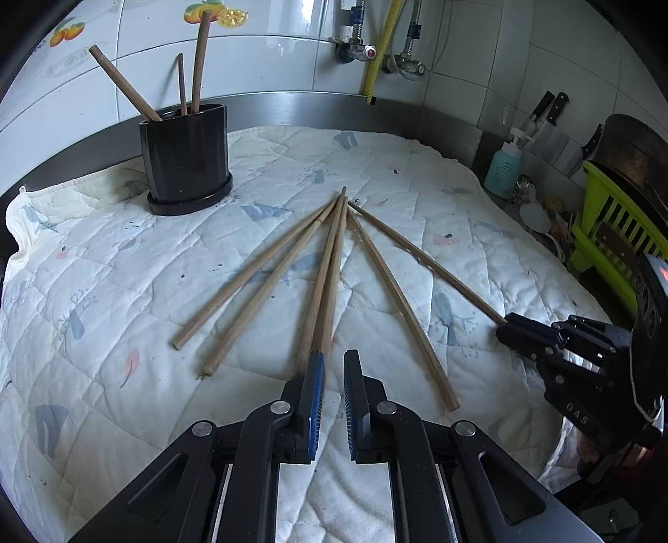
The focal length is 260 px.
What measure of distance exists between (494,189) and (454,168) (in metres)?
0.12

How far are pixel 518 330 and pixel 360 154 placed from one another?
381mm

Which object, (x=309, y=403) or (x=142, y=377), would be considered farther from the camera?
(x=142, y=377)

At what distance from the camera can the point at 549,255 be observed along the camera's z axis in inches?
11.62

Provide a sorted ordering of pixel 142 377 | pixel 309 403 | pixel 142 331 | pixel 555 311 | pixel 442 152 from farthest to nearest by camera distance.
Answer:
pixel 442 152 > pixel 555 311 > pixel 142 331 > pixel 142 377 > pixel 309 403

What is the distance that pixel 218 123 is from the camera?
20.6 centimetres

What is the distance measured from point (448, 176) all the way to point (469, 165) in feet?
0.47

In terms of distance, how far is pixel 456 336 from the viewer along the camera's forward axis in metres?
0.17

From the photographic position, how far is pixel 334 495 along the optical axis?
0.10 m

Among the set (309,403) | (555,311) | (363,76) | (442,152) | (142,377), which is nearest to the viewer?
(309,403)

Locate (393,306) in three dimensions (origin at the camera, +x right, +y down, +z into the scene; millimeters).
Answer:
(43, 12, 184)

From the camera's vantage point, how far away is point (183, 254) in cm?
19.6

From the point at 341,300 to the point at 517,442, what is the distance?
164 millimetres

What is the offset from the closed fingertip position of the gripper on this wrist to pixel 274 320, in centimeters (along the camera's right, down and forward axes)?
(-3.9, -1.5, 3.3)

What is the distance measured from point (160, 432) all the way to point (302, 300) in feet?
0.42

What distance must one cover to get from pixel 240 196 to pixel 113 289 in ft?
0.58

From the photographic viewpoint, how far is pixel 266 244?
0.22m

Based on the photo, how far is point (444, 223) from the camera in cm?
28.3

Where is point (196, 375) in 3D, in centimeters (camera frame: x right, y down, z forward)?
(-8.1, 5.0, 12.9)

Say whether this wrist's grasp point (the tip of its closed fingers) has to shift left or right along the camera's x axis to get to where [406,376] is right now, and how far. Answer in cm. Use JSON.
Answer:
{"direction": "right", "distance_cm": 4.4}

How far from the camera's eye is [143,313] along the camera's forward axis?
15.0 cm

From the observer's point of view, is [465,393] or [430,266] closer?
[465,393]

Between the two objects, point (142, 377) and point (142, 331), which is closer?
point (142, 377)

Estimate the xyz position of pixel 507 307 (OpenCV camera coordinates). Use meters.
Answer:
(0.161, 0.016, 0.200)

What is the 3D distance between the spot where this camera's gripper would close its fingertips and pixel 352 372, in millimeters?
31

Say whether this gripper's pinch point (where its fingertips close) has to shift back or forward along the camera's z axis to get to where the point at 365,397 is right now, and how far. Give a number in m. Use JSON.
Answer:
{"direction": "back", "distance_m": 0.045}

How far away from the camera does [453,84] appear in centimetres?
41.4
